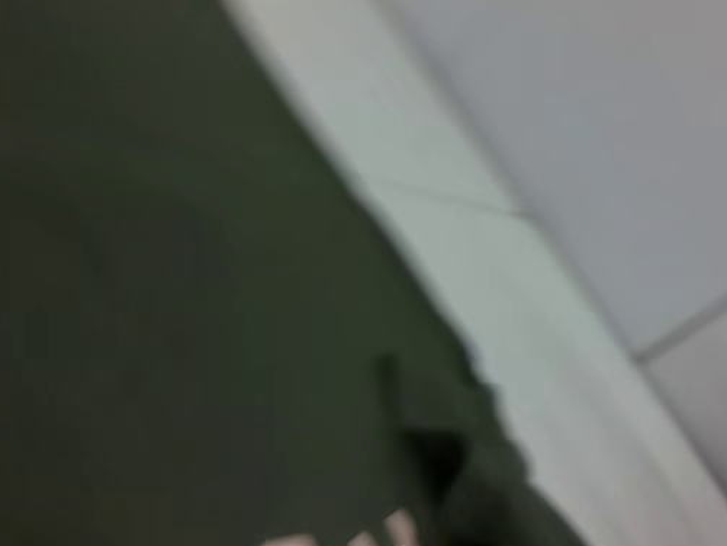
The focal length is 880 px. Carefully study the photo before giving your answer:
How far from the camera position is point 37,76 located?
1.454 ft

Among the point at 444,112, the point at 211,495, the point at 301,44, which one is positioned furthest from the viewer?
the point at 444,112

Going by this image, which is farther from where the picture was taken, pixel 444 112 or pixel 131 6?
pixel 444 112

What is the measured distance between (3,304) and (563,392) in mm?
470

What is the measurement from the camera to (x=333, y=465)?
16.17 inches

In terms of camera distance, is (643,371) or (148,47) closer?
(148,47)

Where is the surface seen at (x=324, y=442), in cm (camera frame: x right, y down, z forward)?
(-1.9, 8.0, 41.7)

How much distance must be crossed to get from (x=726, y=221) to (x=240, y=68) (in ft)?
1.562

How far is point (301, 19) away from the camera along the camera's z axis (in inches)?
31.15

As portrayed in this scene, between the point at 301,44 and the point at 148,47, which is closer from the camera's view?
the point at 148,47

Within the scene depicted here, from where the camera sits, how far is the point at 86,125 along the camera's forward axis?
446mm

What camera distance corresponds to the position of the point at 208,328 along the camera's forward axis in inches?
15.99

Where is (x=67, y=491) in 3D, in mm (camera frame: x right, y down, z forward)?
(-100, 74, 298)

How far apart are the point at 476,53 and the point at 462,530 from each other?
648 millimetres

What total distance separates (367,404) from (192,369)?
117 mm

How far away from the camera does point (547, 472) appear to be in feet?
1.919

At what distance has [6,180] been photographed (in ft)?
1.235

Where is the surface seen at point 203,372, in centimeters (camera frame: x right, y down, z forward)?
(-7.0, 4.4, 38.5)

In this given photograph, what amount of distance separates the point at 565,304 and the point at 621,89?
225mm

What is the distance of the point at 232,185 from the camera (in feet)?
1.684

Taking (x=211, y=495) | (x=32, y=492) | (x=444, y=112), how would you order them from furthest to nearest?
(x=444, y=112) → (x=211, y=495) → (x=32, y=492)

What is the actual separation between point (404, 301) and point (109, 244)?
0.226 metres

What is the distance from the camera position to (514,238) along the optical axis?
2.762 ft
